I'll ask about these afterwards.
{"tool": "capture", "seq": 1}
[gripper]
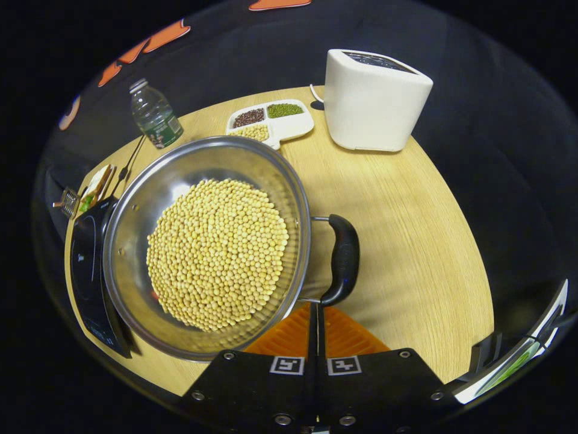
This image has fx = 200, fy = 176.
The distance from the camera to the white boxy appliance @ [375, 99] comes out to 16cm.
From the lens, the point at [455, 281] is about 15cm away.
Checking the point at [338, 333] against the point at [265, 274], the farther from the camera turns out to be the point at [265, 274].
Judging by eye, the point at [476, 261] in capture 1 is 16cm from the camera.
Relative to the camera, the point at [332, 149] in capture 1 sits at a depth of 27cm.
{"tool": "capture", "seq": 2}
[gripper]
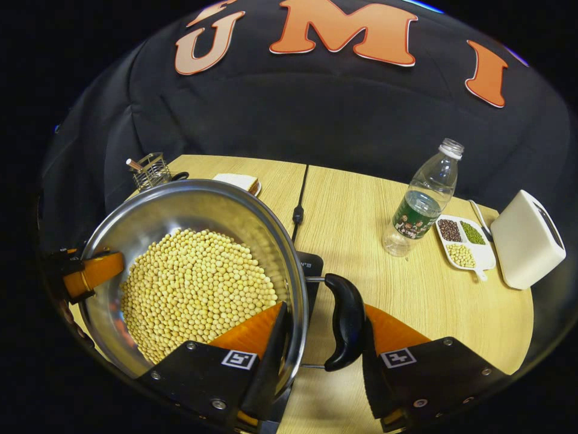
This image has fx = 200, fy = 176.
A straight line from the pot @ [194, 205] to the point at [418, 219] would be 29cm long.
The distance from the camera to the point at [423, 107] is 32cm.
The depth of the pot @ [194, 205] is 21cm.
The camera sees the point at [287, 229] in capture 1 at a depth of 20cm.
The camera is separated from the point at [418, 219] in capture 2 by 22cm.
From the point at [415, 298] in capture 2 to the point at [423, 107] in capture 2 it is 49cm.
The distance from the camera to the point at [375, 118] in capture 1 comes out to 19cm.
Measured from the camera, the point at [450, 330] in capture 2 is 16cm away.
